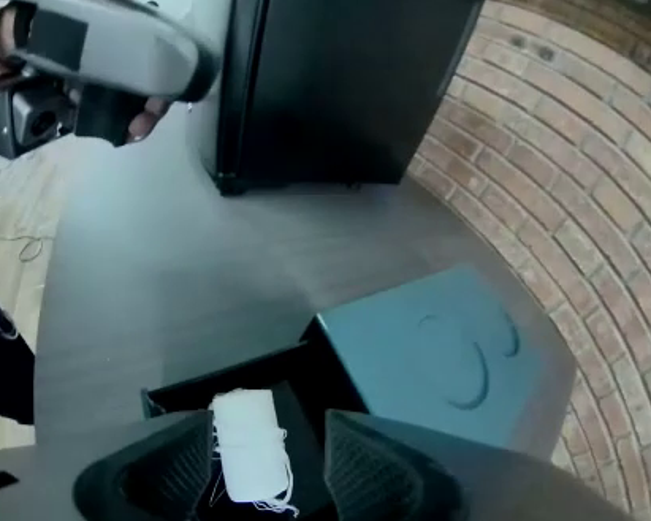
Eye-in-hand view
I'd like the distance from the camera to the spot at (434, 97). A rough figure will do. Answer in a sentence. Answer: Along the camera's viewing axis, the spot at (434, 97) is 0.39 meters out.
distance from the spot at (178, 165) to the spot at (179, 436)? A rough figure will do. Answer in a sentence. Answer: The 3D distance between the spot at (178, 165) and the spot at (179, 436) comes to 0.44 meters.
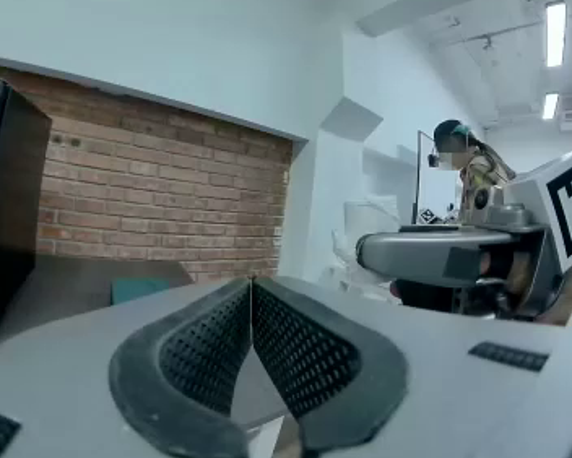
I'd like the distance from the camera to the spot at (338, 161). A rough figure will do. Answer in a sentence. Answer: Along the camera's viewing axis, the spot at (338, 161) is 1.35 meters out.
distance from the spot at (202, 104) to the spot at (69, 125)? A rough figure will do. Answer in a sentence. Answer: The 3D distance between the spot at (202, 104) and the spot at (69, 125) comes to 0.54 meters.
